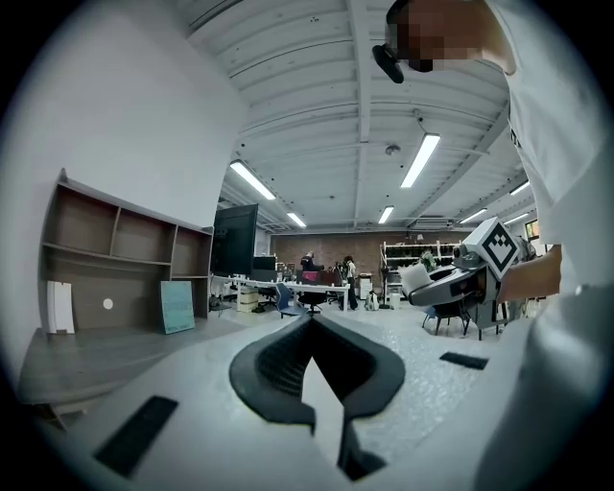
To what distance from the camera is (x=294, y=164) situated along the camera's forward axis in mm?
2484

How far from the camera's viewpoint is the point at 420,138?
153.9 centimetres

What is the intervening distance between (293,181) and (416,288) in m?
3.210

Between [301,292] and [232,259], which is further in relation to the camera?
[301,292]

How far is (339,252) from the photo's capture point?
5.010 metres

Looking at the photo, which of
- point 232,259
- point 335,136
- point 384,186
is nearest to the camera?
point 232,259

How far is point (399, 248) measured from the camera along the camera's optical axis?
4.558 metres

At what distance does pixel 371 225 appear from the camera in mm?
4881

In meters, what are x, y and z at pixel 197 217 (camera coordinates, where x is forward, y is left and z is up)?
(0.859, 0.769, 0.188)

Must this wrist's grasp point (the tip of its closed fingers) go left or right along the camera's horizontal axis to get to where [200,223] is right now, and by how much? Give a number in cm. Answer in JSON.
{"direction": "left", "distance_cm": 76.9}

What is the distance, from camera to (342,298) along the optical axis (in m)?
3.573

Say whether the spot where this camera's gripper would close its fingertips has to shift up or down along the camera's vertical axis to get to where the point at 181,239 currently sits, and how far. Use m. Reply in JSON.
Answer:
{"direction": "up", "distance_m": 0.085}

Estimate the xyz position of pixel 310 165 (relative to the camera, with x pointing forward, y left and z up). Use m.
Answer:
(2.499, -0.044, 1.464)

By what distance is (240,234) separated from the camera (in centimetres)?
137.1

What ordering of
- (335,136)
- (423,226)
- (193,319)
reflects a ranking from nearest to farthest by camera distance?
(193,319)
(335,136)
(423,226)

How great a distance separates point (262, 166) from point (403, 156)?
8.354ft

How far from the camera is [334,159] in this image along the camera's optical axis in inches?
91.19

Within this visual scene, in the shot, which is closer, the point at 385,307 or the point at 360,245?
the point at 385,307

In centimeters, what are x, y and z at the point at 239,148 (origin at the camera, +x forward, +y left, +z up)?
(200.6, 112.8, 158.4)

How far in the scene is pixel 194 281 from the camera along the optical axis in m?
0.823

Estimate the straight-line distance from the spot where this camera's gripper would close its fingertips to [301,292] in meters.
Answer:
3.110

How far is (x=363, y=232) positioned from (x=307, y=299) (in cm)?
330.9

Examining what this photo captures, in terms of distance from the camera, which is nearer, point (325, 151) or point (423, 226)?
point (325, 151)

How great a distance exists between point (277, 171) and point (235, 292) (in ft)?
11.593

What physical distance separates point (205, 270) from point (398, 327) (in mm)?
2974

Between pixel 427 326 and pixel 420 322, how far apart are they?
23.7 cm

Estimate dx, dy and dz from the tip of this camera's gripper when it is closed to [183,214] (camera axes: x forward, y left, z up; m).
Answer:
(0.645, 0.803, 0.245)
